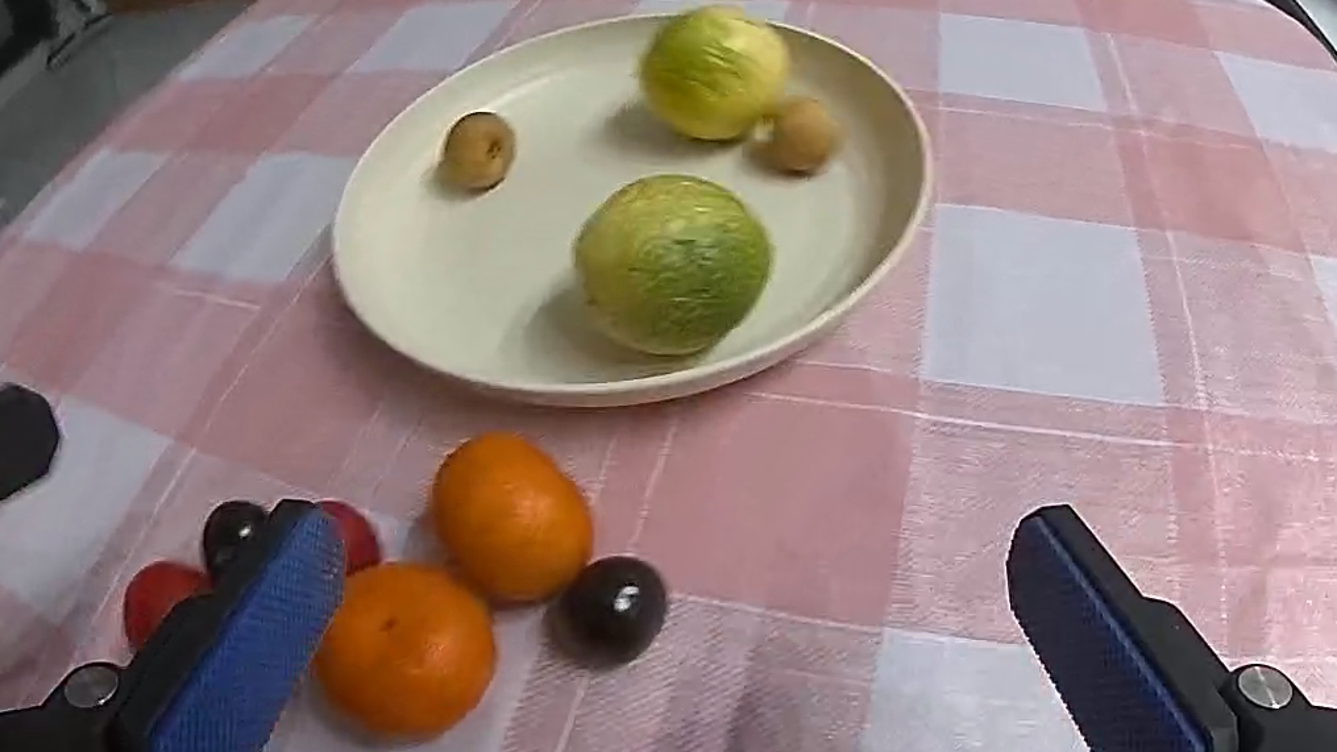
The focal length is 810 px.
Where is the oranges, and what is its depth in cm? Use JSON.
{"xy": [506, 512], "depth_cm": 16.1}
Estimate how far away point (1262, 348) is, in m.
0.202
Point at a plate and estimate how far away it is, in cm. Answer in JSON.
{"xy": [428, 287], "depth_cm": 25.8}
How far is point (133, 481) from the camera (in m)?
0.217
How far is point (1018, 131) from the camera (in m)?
0.289
